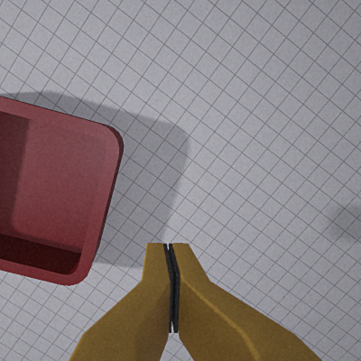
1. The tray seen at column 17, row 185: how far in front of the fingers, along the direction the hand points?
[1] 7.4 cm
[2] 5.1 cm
[1]
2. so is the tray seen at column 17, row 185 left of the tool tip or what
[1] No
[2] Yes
[2]
